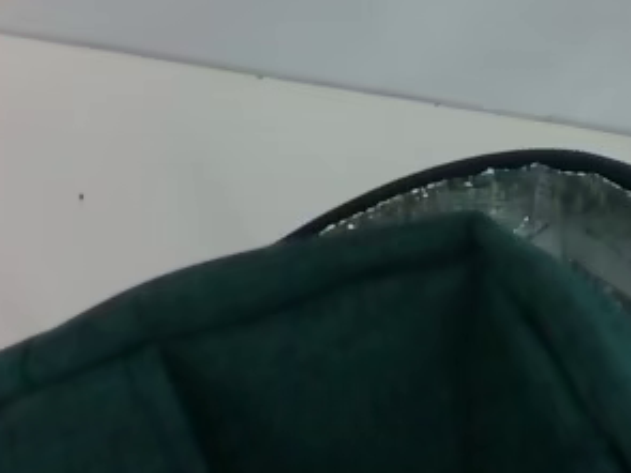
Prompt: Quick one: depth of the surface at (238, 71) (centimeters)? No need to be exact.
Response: About 52 cm from the camera.

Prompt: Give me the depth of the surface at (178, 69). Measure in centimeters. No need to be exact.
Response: About 49 cm from the camera.

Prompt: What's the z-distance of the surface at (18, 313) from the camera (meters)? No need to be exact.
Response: 0.38 m from the camera.

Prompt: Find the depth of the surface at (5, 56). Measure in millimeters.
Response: The camera is 433 mm from the surface at (5, 56).

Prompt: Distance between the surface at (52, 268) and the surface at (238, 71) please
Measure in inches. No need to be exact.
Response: Close to 6 in.

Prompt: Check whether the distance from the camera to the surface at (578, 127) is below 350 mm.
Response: no

